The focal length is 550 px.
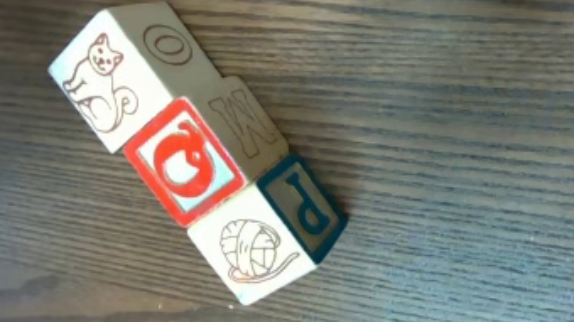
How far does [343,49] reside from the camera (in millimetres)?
158

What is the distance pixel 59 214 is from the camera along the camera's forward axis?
0.743 ft

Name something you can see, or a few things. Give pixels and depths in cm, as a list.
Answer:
- yarn-ball block [254, 250]: 15.6 cm
- cat-faced block [108, 71]: 15.4 cm

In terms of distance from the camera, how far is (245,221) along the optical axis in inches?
6.04

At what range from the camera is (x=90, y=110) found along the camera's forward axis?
0.161m

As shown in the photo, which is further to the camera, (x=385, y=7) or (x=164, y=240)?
(x=164, y=240)

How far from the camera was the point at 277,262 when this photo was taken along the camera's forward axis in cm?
15.4

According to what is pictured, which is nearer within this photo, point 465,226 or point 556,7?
point 556,7

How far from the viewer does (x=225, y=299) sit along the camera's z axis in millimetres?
208

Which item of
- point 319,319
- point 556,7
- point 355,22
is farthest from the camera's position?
point 319,319

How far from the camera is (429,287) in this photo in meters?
0.172

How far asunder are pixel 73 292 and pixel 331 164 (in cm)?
13.6

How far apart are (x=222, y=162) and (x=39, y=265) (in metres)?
0.134

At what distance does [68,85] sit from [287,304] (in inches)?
4.02

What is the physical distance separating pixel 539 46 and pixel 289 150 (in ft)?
0.260

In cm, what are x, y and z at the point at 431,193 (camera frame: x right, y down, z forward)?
(4.4, 1.0, 16.2)

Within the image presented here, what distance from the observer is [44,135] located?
0.704 feet

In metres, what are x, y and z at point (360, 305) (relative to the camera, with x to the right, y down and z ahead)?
(0.026, 0.050, 0.185)
